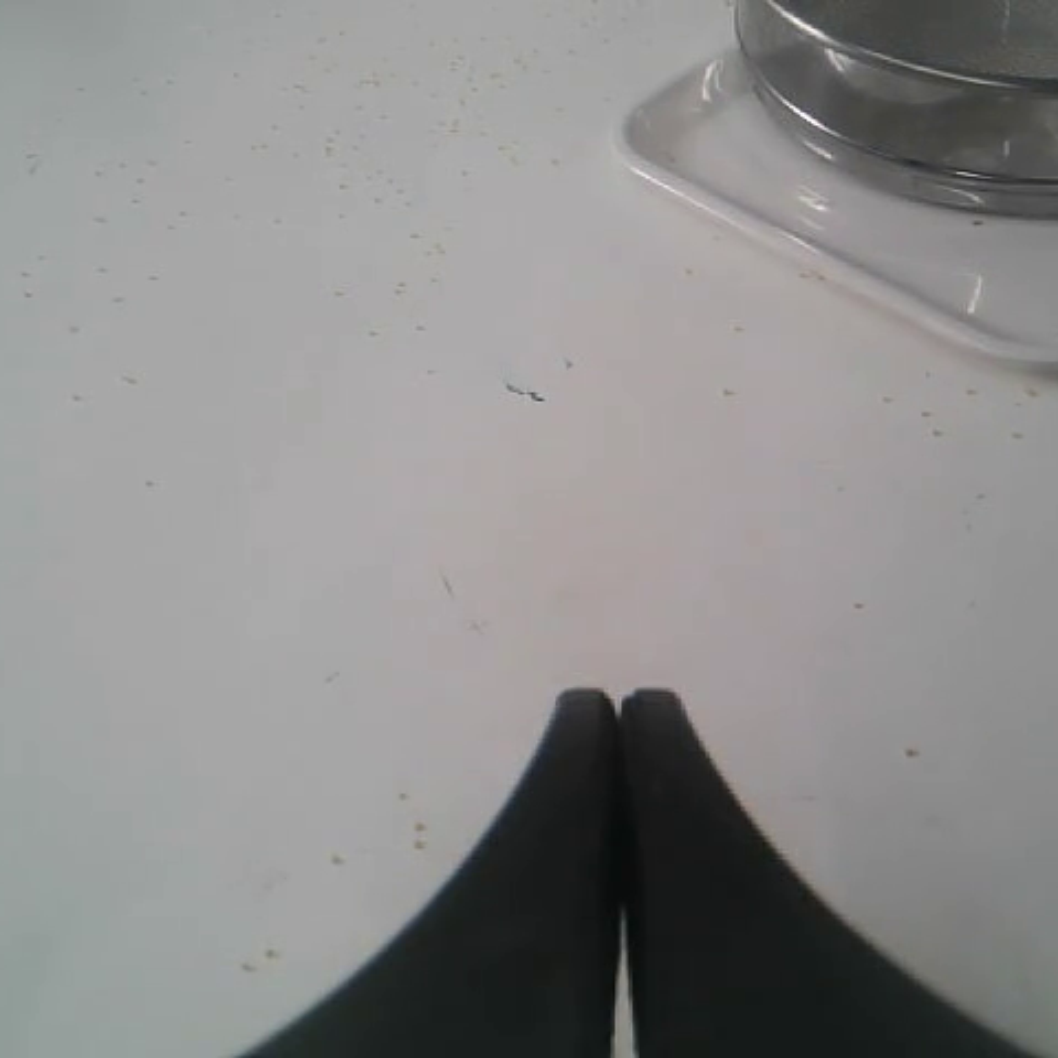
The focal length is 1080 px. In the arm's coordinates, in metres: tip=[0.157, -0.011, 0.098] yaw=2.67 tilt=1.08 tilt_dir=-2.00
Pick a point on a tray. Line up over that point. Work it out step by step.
Tray: pixel (1001, 298)
Spot straight below the gripper: (650, 1021)
Error right in the picture ~ 0.107 m
Error up in the picture ~ 0.193 m
Picture right, in the arm's axes = (cos(yaw), sin(yaw)) = (cos(2.67), sin(2.67)) = (-0.891, 0.454)
Picture up, in the arm's axes = (-sin(yaw), cos(yaw)) = (-0.454, -0.891)
Move = error right * picture right + error up * picture up = 0.107 * (-0.891, 0.454) + 0.193 * (-0.454, -0.891) = (-0.183, -0.123) m
Target = tip + move = (0.157, -0.011) + (-0.183, -0.123) = (-0.026, -0.134) m
Length of the move = sqrt((-0.183)**2 + (-0.123)**2) = 0.220 m
Lined up before moving (within 0.02 m)? 0.220 >= 0.02, so no
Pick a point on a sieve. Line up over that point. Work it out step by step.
Sieve: pixel (1001, 122)
Spot straight below the gripper: (650, 1021)
Error right in the picture ~ 0.107 m
Error up in the picture ~ 0.228 m
Picture right, in the arm's axes = (cos(yaw), sin(yaw)) = (cos(2.67), sin(2.67)) = (-0.891, 0.454)
Picture up, in the arm's axes = (-sin(yaw), cos(yaw)) = (-0.454, -0.891)
Move = error right * picture right + error up * picture up = 0.107 * (-0.891, 0.454) + 0.228 * (-0.454, -0.891) = (-0.199, -0.155) m
Target = tip + move = (0.157, -0.011) + (-0.199, -0.155) = (-0.042, -0.166) m
Length of the move = sqrt((-0.199)**2 + (-0.155)**2) = 0.252 m
Lined up before moving (within 0.02 m)? 0.252 >= 0.02, so no
